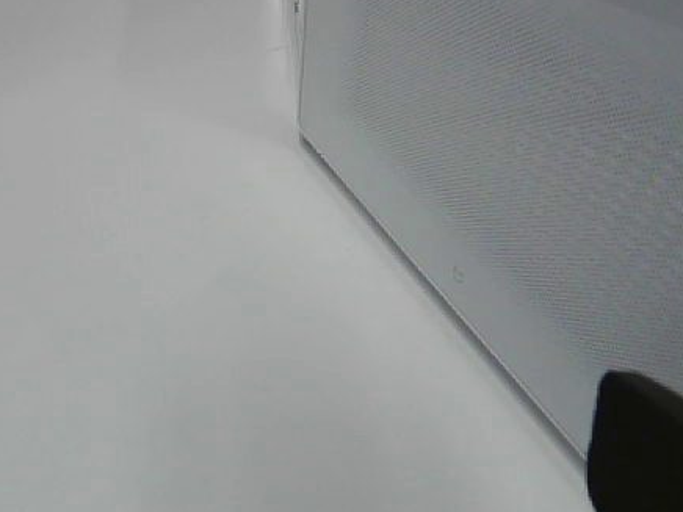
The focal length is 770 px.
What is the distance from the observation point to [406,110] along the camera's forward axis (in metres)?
0.41

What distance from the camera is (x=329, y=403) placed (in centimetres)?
40.1

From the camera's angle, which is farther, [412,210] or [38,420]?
[412,210]

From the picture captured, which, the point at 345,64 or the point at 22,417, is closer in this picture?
the point at 22,417

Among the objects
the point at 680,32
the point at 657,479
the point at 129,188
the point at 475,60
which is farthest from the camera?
the point at 129,188

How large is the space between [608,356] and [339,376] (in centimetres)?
13.5

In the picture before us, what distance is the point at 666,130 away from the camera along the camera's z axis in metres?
0.28

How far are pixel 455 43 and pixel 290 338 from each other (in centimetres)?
17.8

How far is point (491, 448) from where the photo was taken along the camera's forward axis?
392mm

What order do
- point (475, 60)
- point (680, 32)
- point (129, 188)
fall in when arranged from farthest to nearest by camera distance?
point (129, 188) > point (475, 60) > point (680, 32)

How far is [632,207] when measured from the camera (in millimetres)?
302

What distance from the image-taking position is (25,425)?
380 mm

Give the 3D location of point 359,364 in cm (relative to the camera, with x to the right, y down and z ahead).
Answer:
(0.9, 5.8, 41.8)

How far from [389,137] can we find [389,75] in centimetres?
3.7

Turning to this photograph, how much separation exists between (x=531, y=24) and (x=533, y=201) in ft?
0.26

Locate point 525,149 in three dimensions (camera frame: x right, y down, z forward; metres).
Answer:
(0.080, -0.046, 0.342)

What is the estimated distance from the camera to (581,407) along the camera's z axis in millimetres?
374

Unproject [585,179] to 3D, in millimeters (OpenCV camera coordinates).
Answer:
(97, -31, 318)

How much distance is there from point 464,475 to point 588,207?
0.14 m

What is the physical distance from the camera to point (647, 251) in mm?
303

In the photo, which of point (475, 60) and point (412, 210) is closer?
point (475, 60)

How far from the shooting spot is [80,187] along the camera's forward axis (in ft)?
1.61

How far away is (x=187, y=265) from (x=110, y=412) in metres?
0.10
